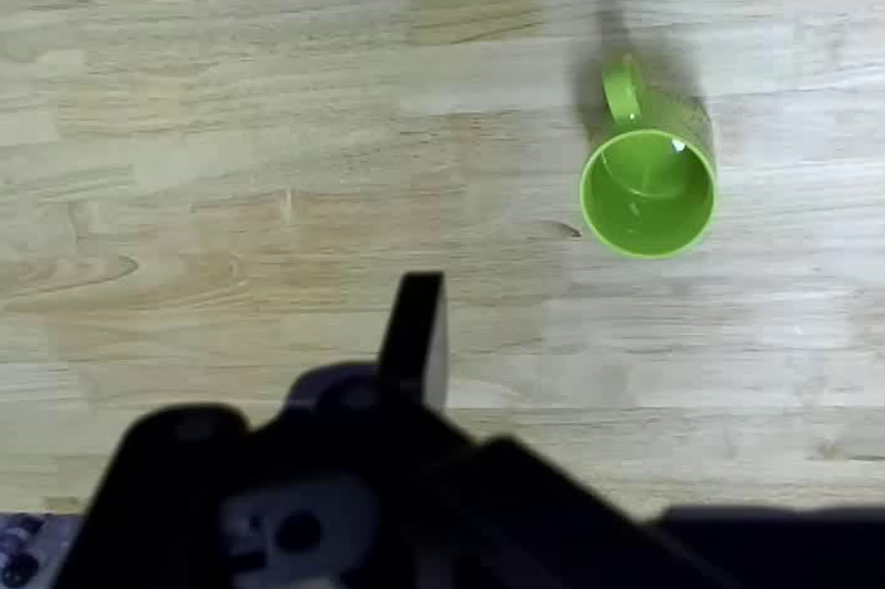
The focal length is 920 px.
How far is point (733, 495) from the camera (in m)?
0.763
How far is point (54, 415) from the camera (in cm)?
85.3
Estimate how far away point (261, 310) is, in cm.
76.5
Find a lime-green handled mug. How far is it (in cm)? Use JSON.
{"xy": [647, 195], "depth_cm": 64.9}
